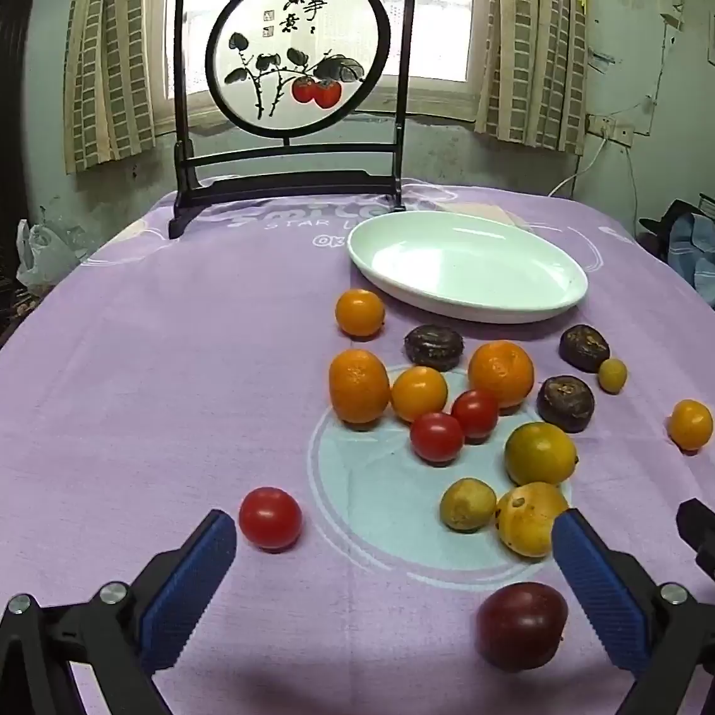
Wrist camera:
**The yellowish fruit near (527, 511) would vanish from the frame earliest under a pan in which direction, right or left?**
left

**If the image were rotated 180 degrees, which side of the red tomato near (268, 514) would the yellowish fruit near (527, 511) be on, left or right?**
left

